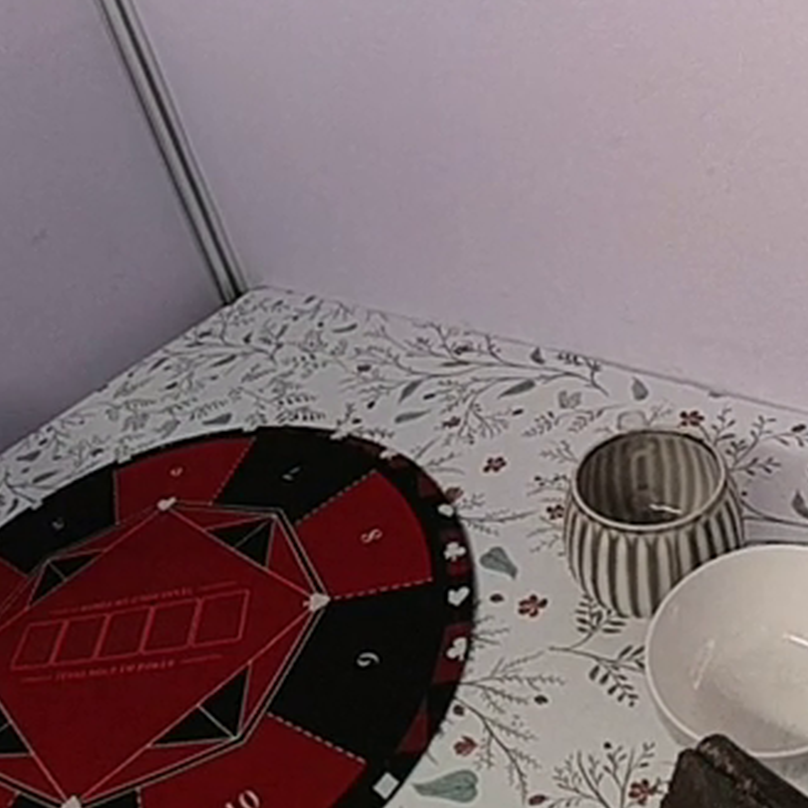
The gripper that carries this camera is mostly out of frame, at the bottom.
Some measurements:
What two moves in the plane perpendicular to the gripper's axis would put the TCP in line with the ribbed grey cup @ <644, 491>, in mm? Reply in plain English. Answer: The sideways and vertical offset from the gripper's axis to the ribbed grey cup @ <644, 491> is 198 mm to the right and 173 mm down.
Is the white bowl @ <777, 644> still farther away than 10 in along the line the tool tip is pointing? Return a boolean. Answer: false
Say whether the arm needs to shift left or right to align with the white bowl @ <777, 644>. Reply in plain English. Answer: The lateral correction needed for the white bowl @ <777, 644> is to the right.
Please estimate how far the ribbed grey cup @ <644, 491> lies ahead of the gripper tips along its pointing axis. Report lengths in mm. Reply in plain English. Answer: The axial distance from the jaws to the ribbed grey cup @ <644, 491> is 329 mm.
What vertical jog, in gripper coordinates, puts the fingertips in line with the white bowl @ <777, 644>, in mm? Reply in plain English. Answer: For the arm to point straight at the white bowl @ <777, 644>, its up/down shift in gripper coordinates is 174 mm down.
